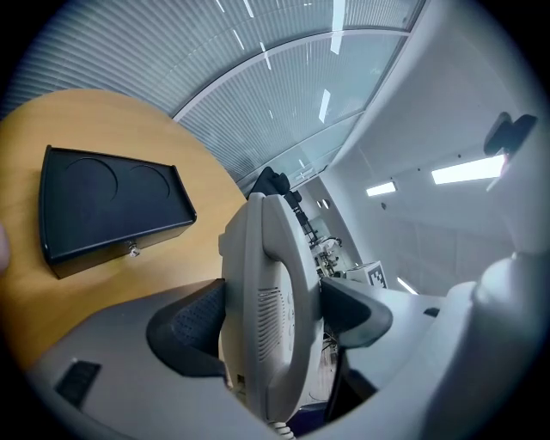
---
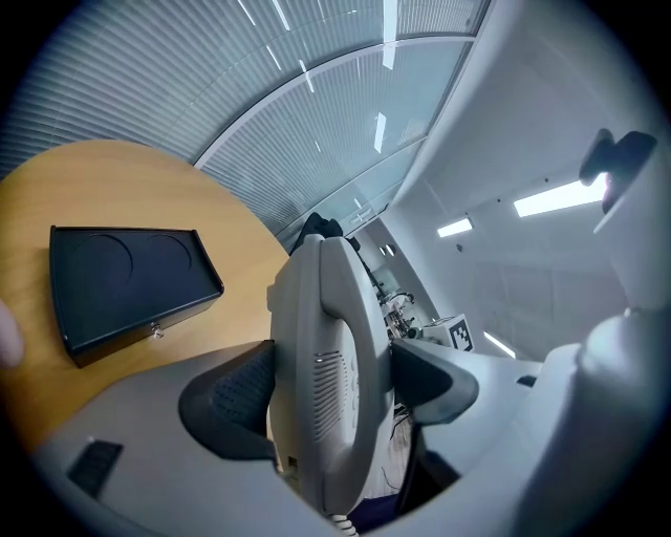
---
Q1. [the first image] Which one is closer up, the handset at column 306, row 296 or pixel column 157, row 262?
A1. handset at column 306, row 296

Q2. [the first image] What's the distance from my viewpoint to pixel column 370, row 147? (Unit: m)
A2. 2.61

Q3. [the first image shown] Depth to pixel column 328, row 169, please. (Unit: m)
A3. 4.28

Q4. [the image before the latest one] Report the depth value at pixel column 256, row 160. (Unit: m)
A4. 1.35

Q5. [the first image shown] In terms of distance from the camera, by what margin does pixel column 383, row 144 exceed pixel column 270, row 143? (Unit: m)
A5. 1.08

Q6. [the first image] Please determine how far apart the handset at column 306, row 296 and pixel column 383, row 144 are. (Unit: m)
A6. 3.73

